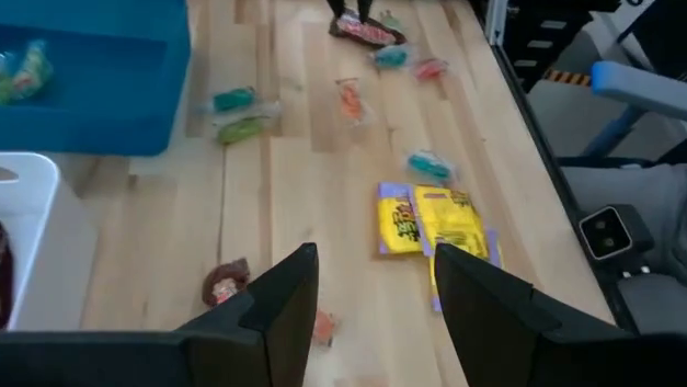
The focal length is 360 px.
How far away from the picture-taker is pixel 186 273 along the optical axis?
0.29 meters

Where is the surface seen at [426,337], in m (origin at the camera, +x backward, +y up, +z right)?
(-0.299, -0.122, 0.071)

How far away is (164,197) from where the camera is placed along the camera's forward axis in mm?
325

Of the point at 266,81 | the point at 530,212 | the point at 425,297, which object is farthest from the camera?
the point at 266,81

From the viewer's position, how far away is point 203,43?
1.409ft

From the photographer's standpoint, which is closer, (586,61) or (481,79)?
(481,79)

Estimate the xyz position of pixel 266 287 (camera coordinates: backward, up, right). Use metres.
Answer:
(-0.075, -0.020, -0.016)

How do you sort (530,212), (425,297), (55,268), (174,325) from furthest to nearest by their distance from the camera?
1. (530,212)
2. (425,297)
3. (174,325)
4. (55,268)

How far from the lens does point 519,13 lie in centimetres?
59.8

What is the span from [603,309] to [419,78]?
0.33m

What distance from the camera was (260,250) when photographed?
0.32m

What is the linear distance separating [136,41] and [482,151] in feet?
1.39

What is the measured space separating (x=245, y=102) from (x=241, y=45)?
10.0 cm

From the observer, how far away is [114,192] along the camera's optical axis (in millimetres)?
320

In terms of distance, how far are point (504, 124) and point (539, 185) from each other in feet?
0.30

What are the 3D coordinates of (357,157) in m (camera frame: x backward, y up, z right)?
(-0.381, 0.039, 0.015)

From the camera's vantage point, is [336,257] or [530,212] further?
[530,212]

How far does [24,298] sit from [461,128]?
0.42 metres

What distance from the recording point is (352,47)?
468 mm

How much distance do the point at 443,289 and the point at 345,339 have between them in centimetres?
21.4

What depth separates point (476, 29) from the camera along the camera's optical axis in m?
0.53

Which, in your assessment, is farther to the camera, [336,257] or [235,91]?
[235,91]

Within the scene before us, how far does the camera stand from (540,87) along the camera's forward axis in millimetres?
1888
